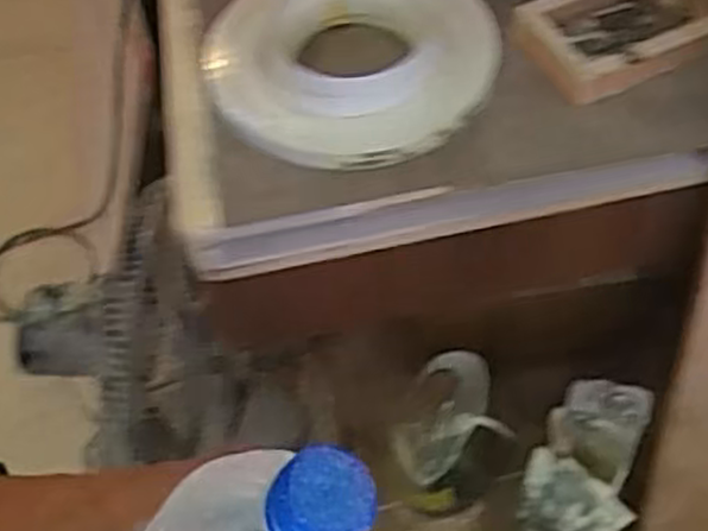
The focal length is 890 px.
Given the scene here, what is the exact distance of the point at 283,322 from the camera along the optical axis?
3.841 feet

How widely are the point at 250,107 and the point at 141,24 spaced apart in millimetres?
540

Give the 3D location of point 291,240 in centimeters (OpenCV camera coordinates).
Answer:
(-5.4, -2.5, 82.2)

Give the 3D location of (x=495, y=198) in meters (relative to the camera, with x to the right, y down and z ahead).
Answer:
(0.133, -0.063, 0.823)

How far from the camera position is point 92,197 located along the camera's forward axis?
1789 millimetres

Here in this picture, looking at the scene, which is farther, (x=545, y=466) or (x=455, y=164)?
(x=545, y=466)

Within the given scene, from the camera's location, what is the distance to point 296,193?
807 mm

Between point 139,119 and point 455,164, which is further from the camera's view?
point 139,119

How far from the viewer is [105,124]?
189.9 centimetres

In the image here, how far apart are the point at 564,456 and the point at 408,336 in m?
0.356

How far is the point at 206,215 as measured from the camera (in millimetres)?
806

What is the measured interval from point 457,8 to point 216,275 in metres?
0.348

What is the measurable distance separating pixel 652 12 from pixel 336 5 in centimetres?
33.7

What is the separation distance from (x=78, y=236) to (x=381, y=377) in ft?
2.200

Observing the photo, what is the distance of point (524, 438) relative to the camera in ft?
4.834

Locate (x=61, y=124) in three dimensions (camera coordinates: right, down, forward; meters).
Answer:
(-0.594, -0.298, 1.901)

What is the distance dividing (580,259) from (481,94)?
0.261m

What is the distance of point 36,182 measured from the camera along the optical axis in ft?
6.141

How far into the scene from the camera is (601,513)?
1193 mm

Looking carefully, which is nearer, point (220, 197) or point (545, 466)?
point (220, 197)

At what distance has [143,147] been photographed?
1.349 metres
